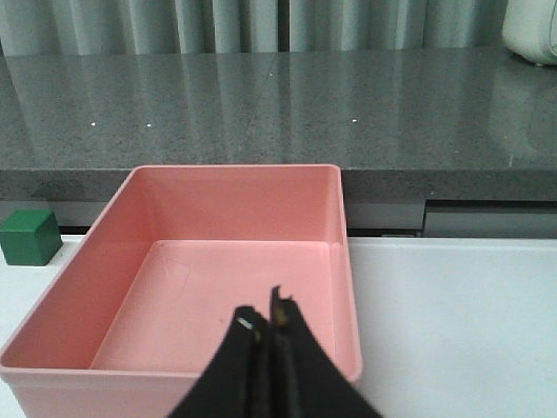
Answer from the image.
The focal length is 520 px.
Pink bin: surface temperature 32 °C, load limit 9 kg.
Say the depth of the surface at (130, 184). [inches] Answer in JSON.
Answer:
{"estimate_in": 22.2}
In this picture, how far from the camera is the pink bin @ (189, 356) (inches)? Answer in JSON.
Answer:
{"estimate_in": 18.6}
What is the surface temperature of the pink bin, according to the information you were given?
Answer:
The pink bin's surface temperature is 32 °C.
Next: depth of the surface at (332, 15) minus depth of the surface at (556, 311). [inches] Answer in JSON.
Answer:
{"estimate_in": 23.7}
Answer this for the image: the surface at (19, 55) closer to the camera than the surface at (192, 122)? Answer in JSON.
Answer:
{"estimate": false}
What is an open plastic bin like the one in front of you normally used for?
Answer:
It is normally used for holding or carrying things.
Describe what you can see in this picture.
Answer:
An empty pink bin sits on a white surface beside a small green block, with a dark speckled stone slab and a pale pleated curtain behind it, and dark gripper fingers at the bottom edge.
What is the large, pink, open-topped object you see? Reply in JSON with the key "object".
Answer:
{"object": "bin"}
